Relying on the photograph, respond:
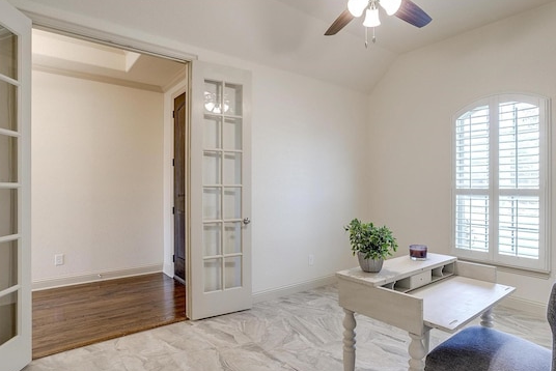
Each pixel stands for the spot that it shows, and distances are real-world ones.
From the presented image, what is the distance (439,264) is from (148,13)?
118 inches

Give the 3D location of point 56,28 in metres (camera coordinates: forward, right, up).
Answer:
(2.59, -1.69, 1.20)

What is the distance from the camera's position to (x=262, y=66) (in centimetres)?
375

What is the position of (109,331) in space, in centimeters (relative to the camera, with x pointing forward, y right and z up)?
(298, -151, -131)

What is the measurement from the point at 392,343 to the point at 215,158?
7.83 feet

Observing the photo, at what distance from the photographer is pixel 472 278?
2064 mm

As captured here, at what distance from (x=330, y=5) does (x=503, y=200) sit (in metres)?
2.72

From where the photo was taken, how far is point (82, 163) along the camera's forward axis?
4495 millimetres

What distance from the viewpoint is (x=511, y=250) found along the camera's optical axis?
3350 millimetres

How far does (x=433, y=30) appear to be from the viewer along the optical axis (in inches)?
145

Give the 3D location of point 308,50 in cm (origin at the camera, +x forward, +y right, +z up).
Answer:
(379, 36, 156)

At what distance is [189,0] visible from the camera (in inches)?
113

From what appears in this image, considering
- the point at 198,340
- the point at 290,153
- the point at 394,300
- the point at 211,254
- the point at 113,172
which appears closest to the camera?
the point at 394,300

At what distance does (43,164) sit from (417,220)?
15.9 feet

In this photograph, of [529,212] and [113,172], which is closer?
[529,212]

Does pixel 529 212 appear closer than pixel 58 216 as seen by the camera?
Yes

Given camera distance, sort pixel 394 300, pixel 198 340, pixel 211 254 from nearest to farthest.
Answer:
pixel 394 300, pixel 198 340, pixel 211 254

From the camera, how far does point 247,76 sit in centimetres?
352

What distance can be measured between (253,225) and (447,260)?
2112mm

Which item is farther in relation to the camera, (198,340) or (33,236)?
(33,236)

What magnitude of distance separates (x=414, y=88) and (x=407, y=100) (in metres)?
0.17

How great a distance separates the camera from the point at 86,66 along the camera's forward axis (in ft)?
13.8

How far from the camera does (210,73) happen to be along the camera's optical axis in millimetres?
3304
